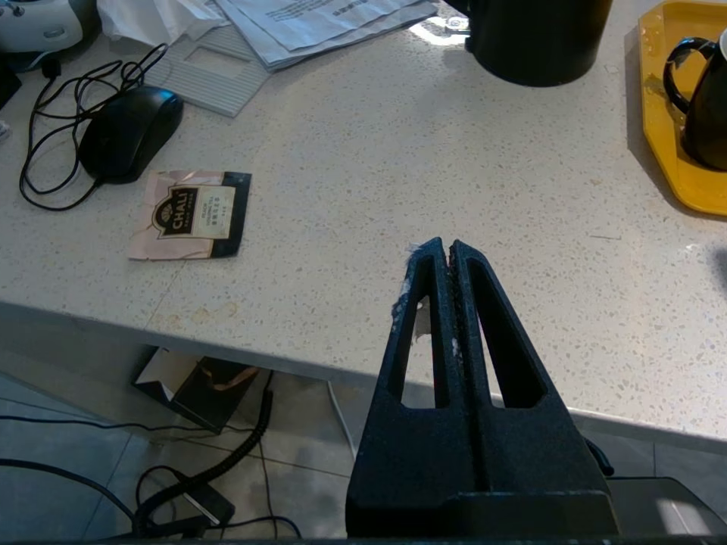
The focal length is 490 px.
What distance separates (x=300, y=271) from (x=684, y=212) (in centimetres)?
33.2

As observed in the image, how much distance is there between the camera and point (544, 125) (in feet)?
1.529

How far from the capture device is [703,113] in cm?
38.1

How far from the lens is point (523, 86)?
49.7cm

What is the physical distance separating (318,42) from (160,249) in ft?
0.957

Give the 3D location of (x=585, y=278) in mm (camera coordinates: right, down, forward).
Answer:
(175, 5, 374)

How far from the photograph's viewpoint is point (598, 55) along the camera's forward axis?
0.514 metres

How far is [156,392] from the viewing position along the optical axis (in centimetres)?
100.7

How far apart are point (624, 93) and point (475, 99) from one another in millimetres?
154

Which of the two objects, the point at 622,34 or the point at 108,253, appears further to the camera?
the point at 622,34

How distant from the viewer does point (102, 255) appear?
1.424 feet

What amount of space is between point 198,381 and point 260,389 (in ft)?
0.859

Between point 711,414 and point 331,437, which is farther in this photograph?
point 331,437

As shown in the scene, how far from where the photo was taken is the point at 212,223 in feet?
1.402

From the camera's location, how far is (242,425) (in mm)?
1281

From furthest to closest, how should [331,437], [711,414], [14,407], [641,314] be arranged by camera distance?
[14,407]
[331,437]
[641,314]
[711,414]

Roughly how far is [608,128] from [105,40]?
0.555m

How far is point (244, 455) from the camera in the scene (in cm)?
121.9

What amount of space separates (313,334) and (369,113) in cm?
24.3

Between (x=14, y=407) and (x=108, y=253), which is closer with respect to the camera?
(x=108, y=253)

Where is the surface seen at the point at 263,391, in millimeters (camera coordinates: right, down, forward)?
(-267, 318, 1319)

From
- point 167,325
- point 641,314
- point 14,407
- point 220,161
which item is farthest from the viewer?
point 14,407

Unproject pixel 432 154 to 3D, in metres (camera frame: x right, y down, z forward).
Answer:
(0.065, -0.112, 0.457)
